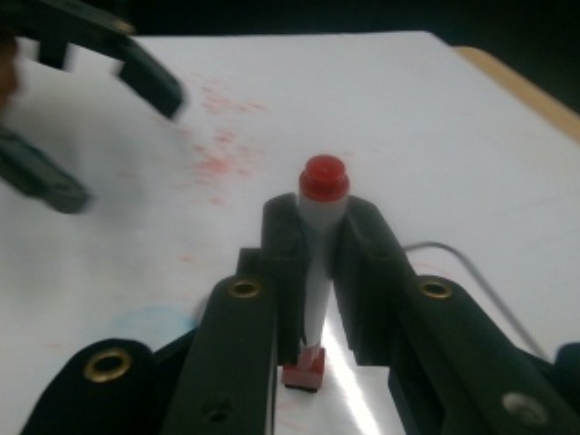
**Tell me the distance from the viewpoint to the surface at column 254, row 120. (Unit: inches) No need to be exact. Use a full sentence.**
Measured from the camera, the surface at column 254, row 120 is 12 inches away.

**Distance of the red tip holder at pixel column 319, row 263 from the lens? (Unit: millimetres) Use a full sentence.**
The red tip holder at pixel column 319, row 263 has a depth from the camera of 97 millimetres.

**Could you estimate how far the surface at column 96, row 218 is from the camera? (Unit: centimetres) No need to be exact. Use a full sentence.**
The estimated depth of the surface at column 96, row 218 from the camera is 21 centimetres.

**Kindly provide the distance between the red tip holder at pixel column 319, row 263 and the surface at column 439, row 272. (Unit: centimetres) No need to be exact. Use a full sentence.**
Going straight from the red tip holder at pixel column 319, row 263 to the surface at column 439, row 272 covers 15 centimetres.

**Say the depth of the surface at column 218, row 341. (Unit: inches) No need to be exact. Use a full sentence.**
Along the camera's viewing axis, the surface at column 218, row 341 is 2 inches out.

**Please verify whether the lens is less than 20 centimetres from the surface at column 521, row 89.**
Nope.

